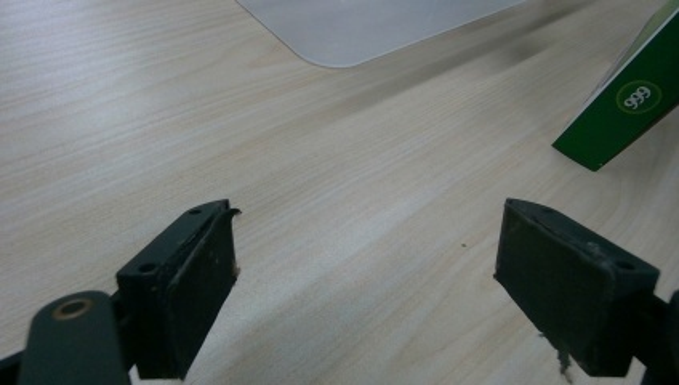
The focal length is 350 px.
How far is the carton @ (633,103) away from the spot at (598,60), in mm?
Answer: 144 mm or so.
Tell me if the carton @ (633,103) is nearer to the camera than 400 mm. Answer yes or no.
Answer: yes
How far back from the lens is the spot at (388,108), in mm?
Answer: It's 212 mm away.
